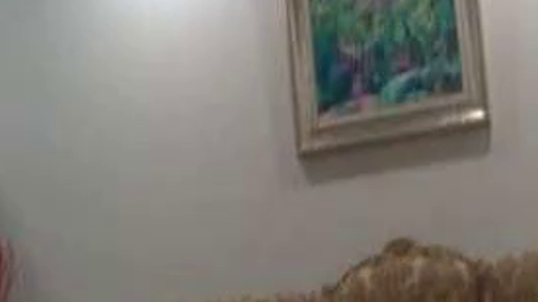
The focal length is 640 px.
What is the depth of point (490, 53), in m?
2.62
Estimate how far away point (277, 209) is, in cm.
266.7
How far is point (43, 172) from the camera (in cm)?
277.0
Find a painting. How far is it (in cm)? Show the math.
Location: (386, 36)
Edges: (291, 47), (479, 26)
Size in the image = sqrt((479 - 291)**2 + (47 - 26)**2) = 189 px
Physical size ~ 78.5 cm
Distance = focal length * physical size / size in the image = 640 * 78.5 / 189 = 265.8 cm
